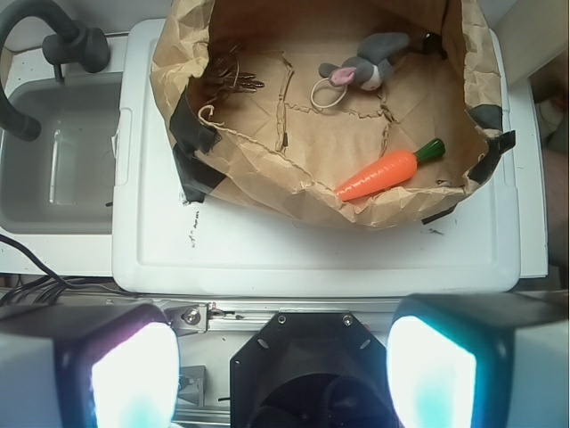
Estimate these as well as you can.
(1) Is the spot at pixel (170, 118) nearer the camera than the spot at pixel (250, 92), or is it the reverse?
Solution: spot at pixel (170, 118)
(2) I'd like the distance from the camera to the spot at pixel (371, 277). Use centimeters.
Solution: 28.0
(3) depth of the spot at pixel (214, 259)
Use centimeters.
Solution: 29.0
(4) Depth of the spot at pixel (313, 263) from the viewer, in centimeters?
Solution: 28.4
(5) quick q: the spot at pixel (531, 200) under 18 centimetres from the cam? Return a boolean.
Solution: false
(6) Find the depth of the spot at pixel (411, 58). Use centimeters.
Solution: 29.6
(7) The spot at pixel (531, 200) to the spot at pixel (371, 277), how far, in centimeters?
Solution: 18.7
